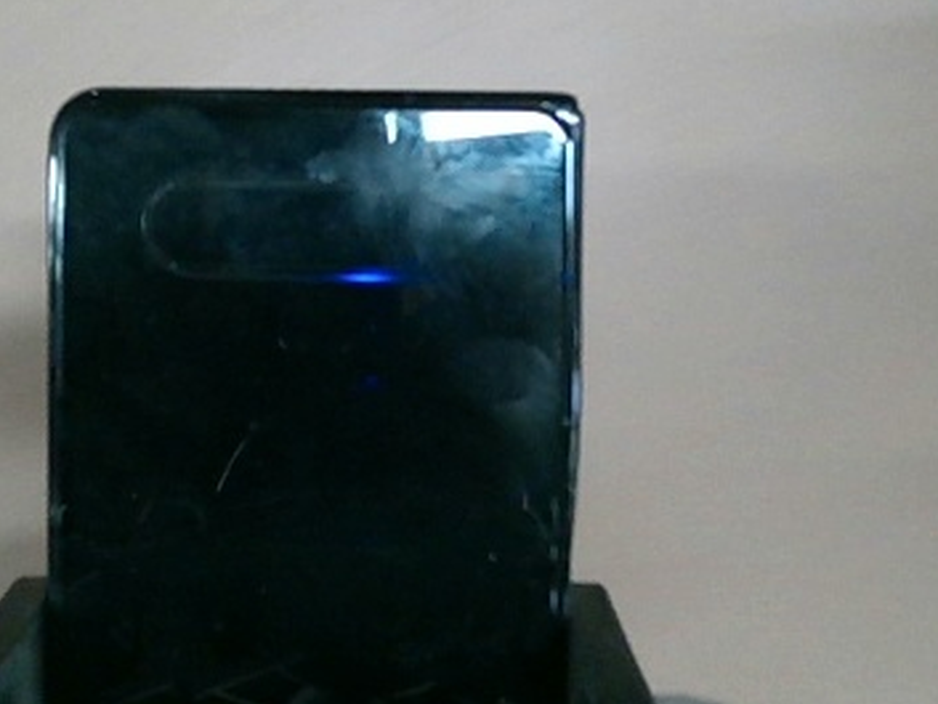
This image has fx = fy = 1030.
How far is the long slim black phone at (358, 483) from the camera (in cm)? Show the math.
Actual size ≈ 6.7 cm
Edges: (52, 482), (573, 485)
Size in the image = √((573 − 52)² + (485 − 482)²) = 521 px
Depth = focal length × actual size / size in the image = 1030 × 6.7 / 521 = 13.2 cm
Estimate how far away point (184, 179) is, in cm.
13.1
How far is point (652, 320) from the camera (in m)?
0.271
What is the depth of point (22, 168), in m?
0.250
